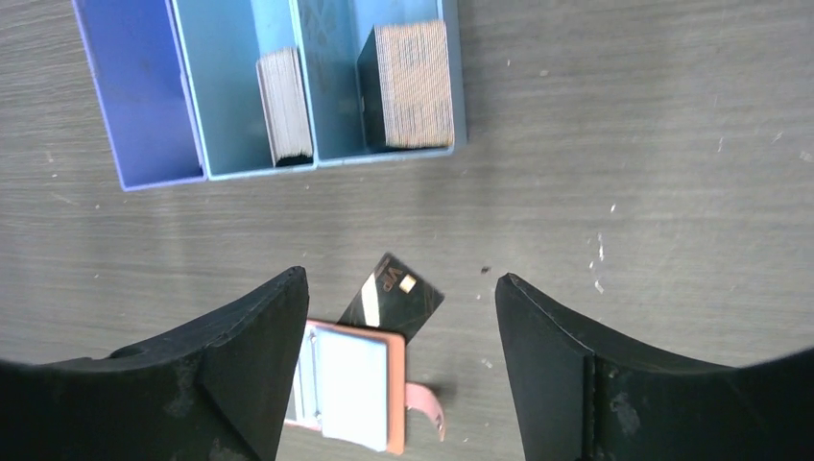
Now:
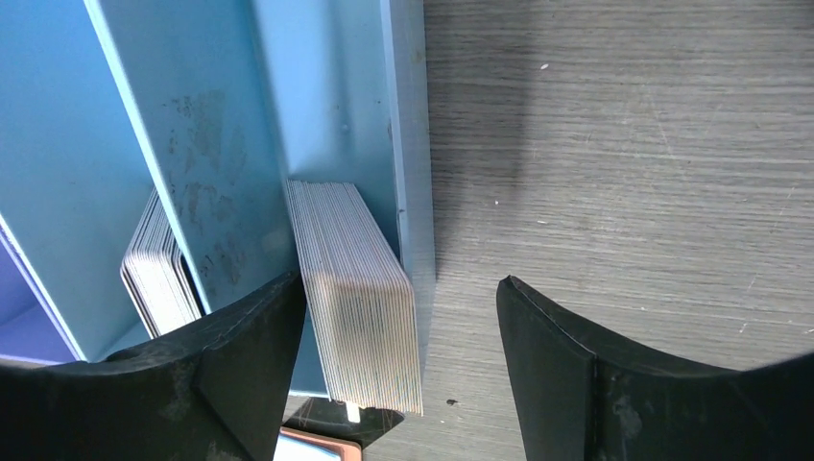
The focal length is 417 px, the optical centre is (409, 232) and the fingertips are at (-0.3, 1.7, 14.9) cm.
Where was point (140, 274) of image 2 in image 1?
[270, 69]
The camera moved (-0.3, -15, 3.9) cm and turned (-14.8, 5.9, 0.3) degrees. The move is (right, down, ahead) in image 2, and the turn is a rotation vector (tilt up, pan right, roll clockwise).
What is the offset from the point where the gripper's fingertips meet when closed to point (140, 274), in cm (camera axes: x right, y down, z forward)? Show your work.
In image 1: (270, 69)
Lens distortion: small
Corrected for the turn = (270, 69) rotated by (14.8, -5.9, -0.3) degrees = (192, -83)
Disparity in y = -83 − 274 = -357 px
Pixels from centre = -83 − 232 = -315 px
Depth = (focal length × move down − pixels from centre × move ahead) / disparity = (417 × (-15) − (-315) × 3.9) / (-357) = (-6255 − (-1228.5)) / (-357) = -5026.5 / (-357) = 14.1 cm
Right of the camera = (x − centre x) × depth / focal length = (140 − 409) × 14.1 / 417 = -9.1 cm
Down from the camera = (y − centre y) × depth / focal length = (274 − 232) × 14.1 / 417 = 1.4 cm
From the fingertips = (right, down, depth) − fingertips = (-9.1, 1.4, 14.1) − (-0.3, 1.7, 14.9) = (-8.8, -0.3, -0.8) cm
If I closed now, would that point be between the fingertips? no
